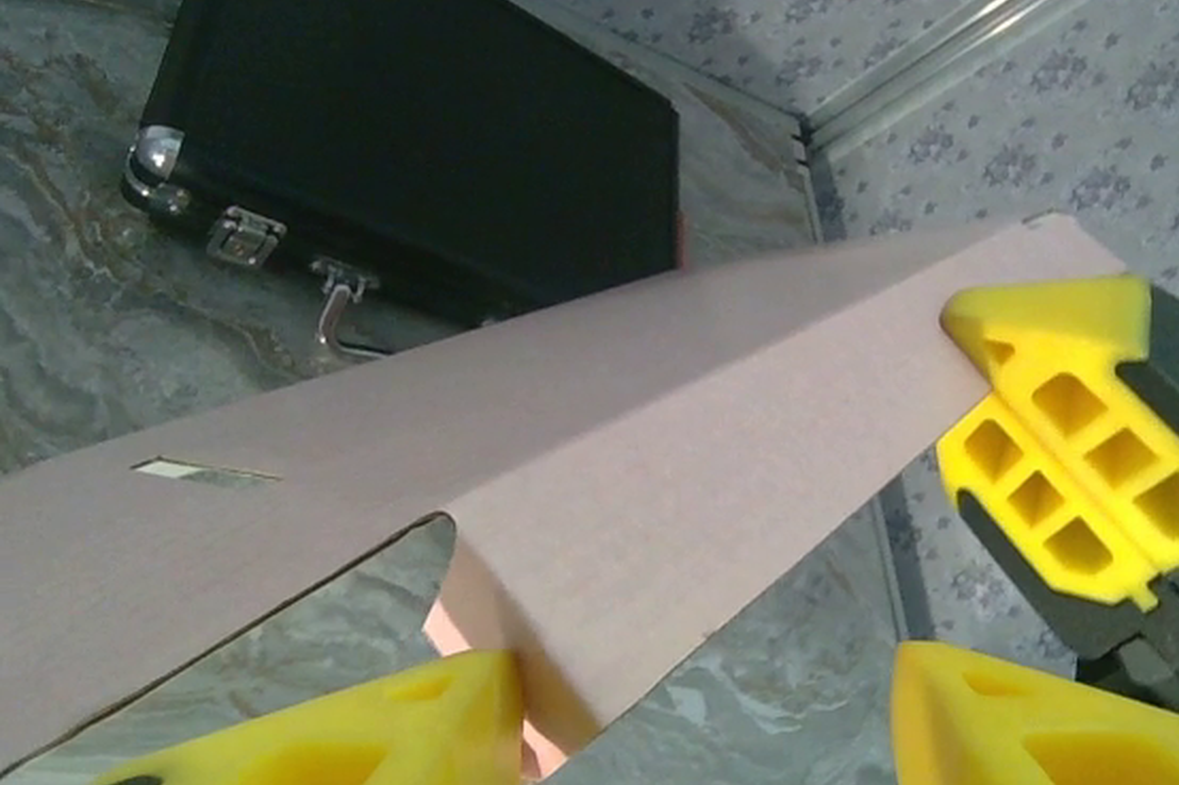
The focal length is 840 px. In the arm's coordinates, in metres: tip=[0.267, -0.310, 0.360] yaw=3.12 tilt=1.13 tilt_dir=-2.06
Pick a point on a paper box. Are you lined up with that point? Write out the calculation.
Paper box: pixel (639, 439)
Spot straight below the gripper: (81, 776)
Error right in the image ~ -0.005 m, after correcting for the viewing angle (in raw pixels, the point is right of the landing spot)
Error up in the image ~ 0.032 m
Image right, in the arm's axes = (cos(yaw), sin(yaw)) = (cos(3.12), sin(3.12)) = (-1.000, 0.022)
Image up, in the arm's axes = (-sin(yaw), cos(yaw)) = (-0.022, -1.000)
Move = error right * image right + error up * image up = -0.005 * (-1.000, 0.022) + 0.032 * (-0.022, -1.000) = (0.004, -0.032) m
Target = tip + move = (0.267, -0.310) + (0.004, -0.032) = (0.271, -0.342) m
Distance to move = sqrt(0.004**2 + (-0.032)**2) = 0.032 m
Lined up (within 0.02 m)? 0.032 >= 0.02, so no
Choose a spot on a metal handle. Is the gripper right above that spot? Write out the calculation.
Metal handle: pixel (341, 303)
Spot straight below the gripper: (81, 776)
Error right in the image ~ 0.042 m
Error up in the image ~ 0.217 m
Image right, in the arm's axes = (cos(yaw), sin(yaw)) = (cos(3.12), sin(3.12)) = (-1.000, 0.022)
Image up, in the arm's axes = (-sin(yaw), cos(yaw)) = (-0.022, -1.000)
Move = error right * image right + error up * image up = 0.042 * (-1.000, 0.022) + 0.217 * (-0.022, -1.000) = (-0.047, -0.216) m
Target = tip + move = (0.267, -0.310) + (-0.047, -0.216) = (0.220, -0.526) m
Distance to move = sqrt((-0.047)**2 + (-0.216)**2) = 0.221 m
Lined up (within 0.02 m)? 0.221 >= 0.02, so no
